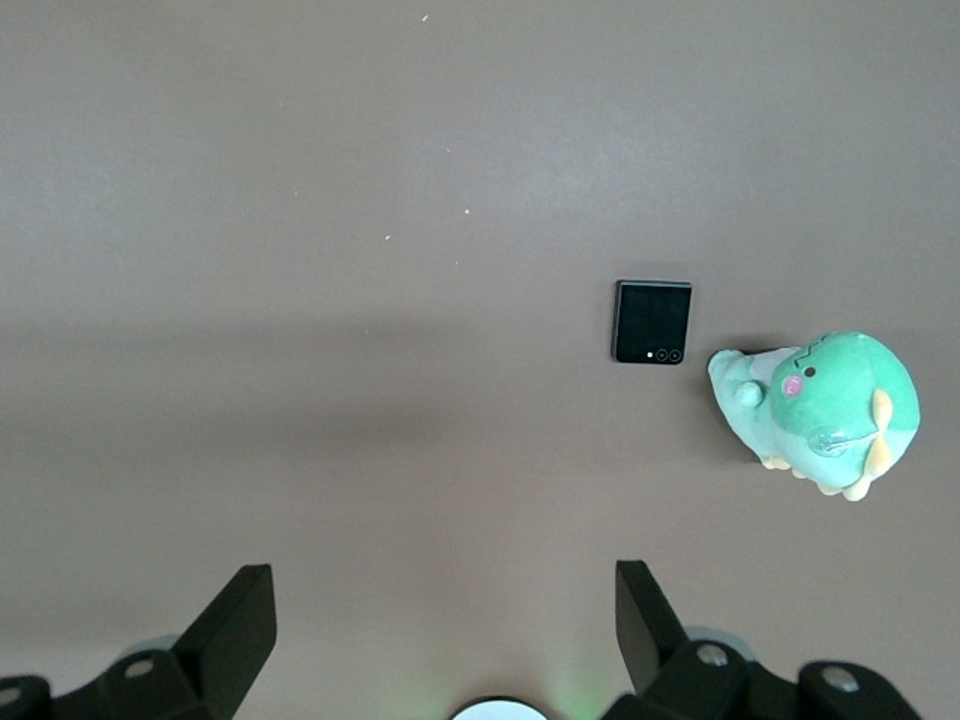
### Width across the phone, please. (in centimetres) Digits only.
7.6

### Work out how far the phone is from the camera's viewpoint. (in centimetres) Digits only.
58.7

